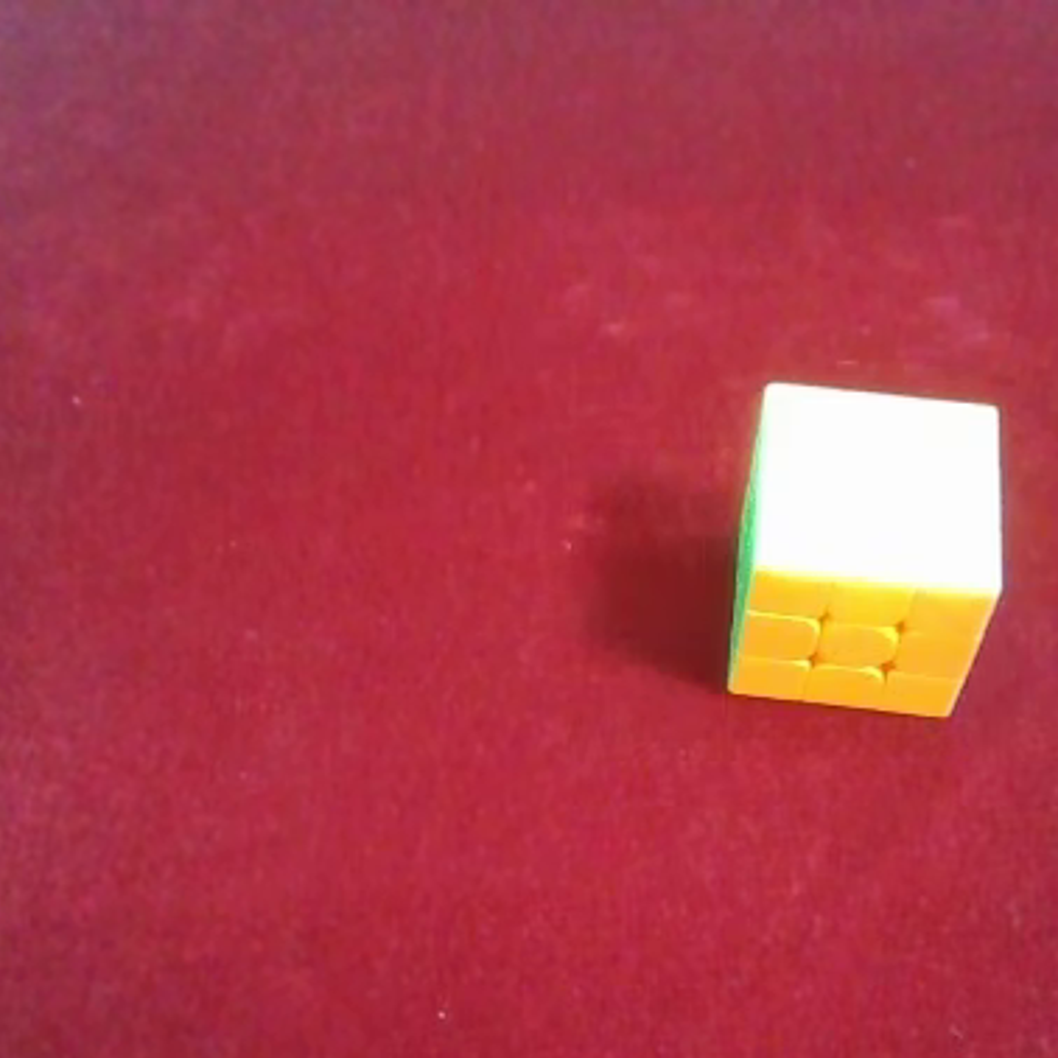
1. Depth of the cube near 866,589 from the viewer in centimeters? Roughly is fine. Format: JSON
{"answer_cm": 38}
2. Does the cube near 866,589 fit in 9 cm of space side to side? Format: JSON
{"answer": true}
